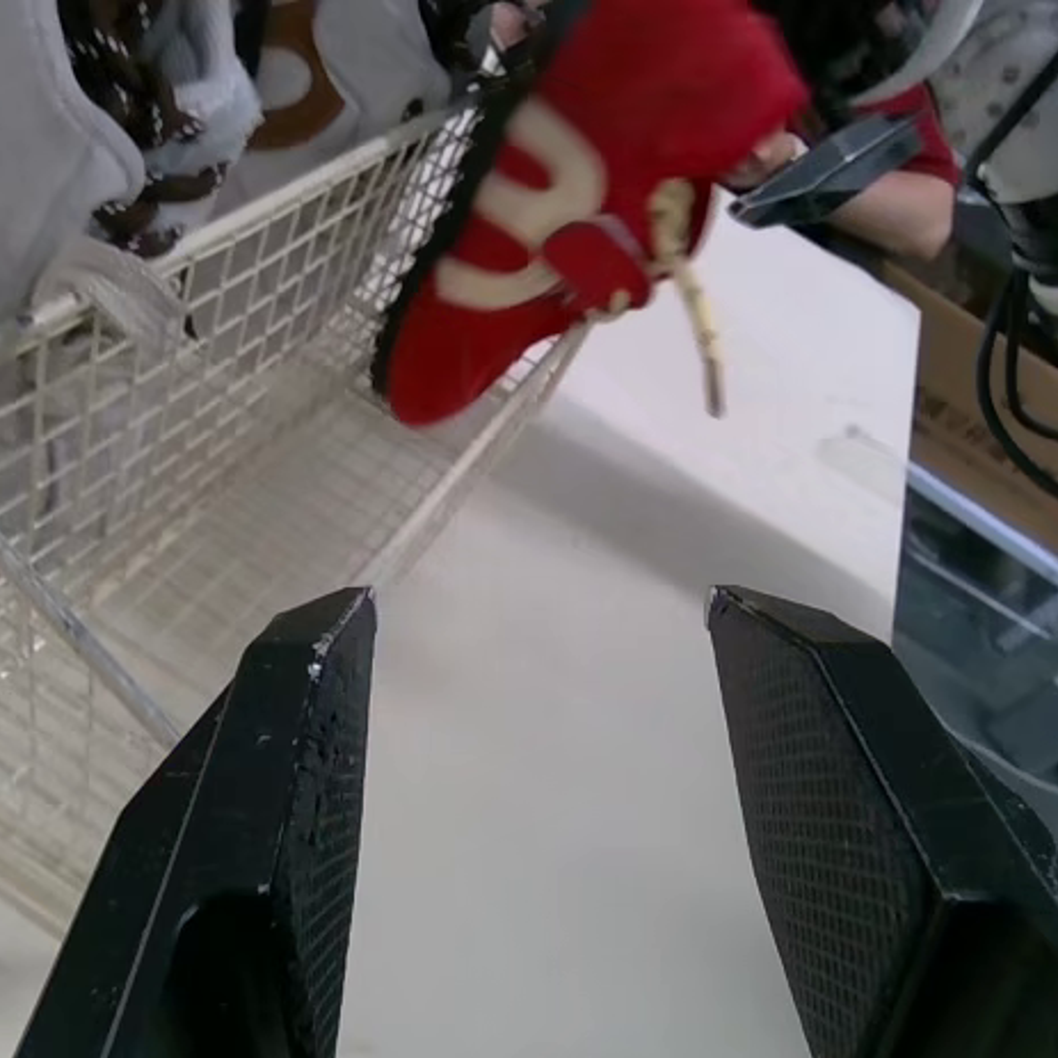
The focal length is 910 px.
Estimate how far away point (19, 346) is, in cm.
14.4
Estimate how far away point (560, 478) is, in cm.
38.8
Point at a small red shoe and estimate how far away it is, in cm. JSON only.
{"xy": [650, 92], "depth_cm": 20.1}
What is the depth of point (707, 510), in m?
0.42
